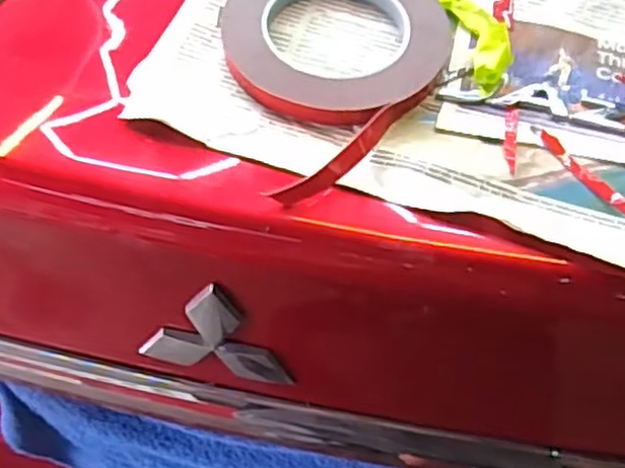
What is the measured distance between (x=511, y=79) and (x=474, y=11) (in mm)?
54

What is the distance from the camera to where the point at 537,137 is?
36.5 centimetres

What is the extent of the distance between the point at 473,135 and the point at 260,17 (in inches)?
5.29

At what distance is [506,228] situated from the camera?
33.4cm

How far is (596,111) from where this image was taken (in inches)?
15.12

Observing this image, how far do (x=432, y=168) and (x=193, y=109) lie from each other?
0.126 metres

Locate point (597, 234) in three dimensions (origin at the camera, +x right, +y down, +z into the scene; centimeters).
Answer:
(13.5, 0.0, 33.5)

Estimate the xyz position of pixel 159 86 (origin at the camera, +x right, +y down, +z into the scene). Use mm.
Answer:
(-79, -77, 370)

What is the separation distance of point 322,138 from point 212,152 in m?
0.055

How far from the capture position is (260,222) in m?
0.337

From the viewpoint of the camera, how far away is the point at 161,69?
378mm

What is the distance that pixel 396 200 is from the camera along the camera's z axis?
13.51 inches

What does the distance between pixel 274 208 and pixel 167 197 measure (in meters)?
0.052

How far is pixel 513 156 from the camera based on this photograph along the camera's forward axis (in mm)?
358

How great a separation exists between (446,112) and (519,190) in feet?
0.194

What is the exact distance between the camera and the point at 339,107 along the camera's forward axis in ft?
1.224

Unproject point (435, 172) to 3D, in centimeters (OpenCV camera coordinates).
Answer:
(6.1, -3.1, 35.2)

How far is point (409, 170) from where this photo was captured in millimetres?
351
